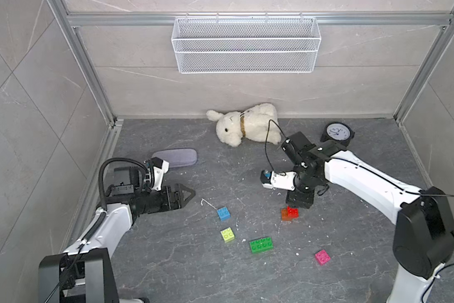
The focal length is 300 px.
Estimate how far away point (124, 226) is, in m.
0.606
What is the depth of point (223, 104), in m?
1.223
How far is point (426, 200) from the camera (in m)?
0.520
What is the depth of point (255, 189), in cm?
102.1
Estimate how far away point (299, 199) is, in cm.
78.9
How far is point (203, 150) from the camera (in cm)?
112.5
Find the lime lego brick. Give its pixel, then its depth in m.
(228, 234), 0.901 m
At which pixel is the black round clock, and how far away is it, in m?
(338, 135), 1.134 m
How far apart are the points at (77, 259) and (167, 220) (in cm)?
49.2
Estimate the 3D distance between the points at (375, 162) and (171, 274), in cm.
78.2
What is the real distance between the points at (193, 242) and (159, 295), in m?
0.162
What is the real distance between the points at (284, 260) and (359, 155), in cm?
48.7
